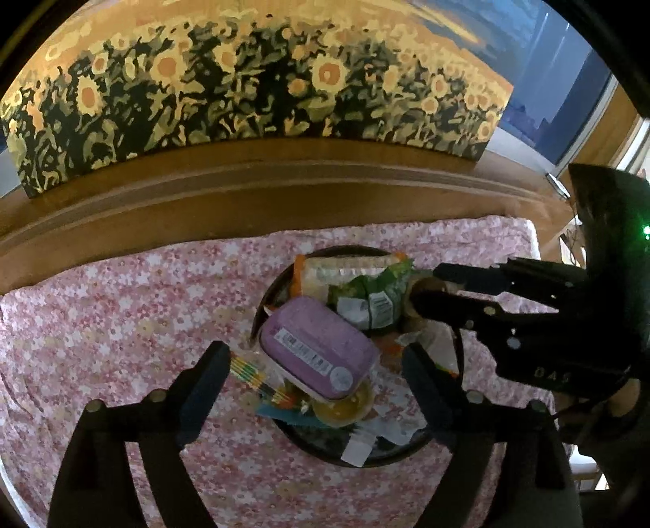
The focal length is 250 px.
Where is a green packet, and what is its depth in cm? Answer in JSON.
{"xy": [366, 301], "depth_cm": 14.3}
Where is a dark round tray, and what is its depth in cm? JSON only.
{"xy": [326, 444], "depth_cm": 13.9}
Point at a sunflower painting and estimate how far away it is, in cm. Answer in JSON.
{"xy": [360, 70], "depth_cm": 13.5}
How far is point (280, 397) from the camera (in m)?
0.133
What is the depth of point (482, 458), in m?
0.040
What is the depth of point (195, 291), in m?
0.171
